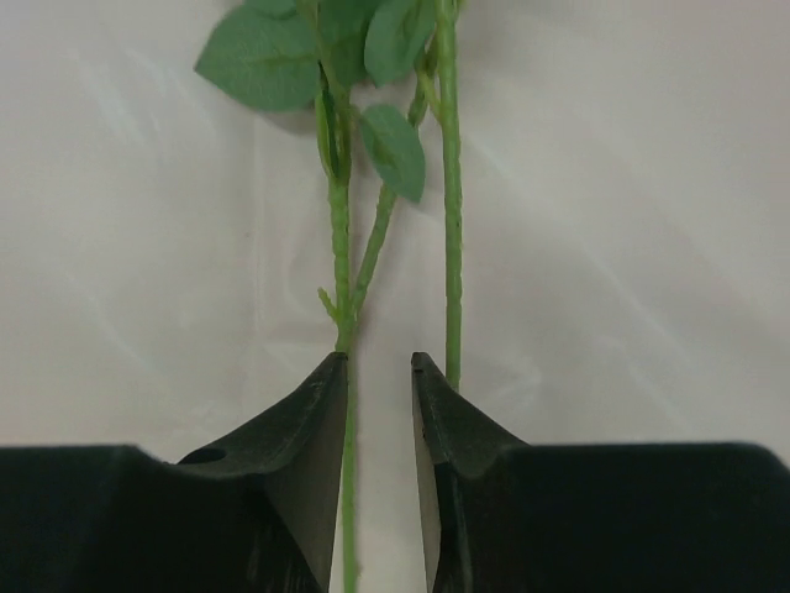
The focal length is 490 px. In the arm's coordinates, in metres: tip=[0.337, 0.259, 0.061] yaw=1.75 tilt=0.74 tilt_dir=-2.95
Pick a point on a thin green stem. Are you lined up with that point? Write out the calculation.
Thin green stem: at (451, 194)
Where the gripper would land, going straight down: (385, 334)
Error right in the image ≈ 0.025 m
Error up in the image ≈ 0.053 m
Image right, in the arm's axes = (cos(yaw), sin(yaw)) = (cos(1.75), sin(1.75)) = (-0.178, 0.984)
Image up, in the arm's axes = (-sin(yaw), cos(yaw)) = (-0.984, -0.178)
Move = error right · image right + error up · image up = 0.025 · (-0.178, 0.984) + 0.053 · (-0.984, -0.178) = (-0.057, 0.015) m
New position = tip + move = (0.337, 0.259) + (-0.057, 0.015) = (0.280, 0.274) m
Distance to move = √((-0.057)² + 0.015²) = 0.059 m
Lined up (within 0.02 m)? 0.059 ≥ 0.02, so no
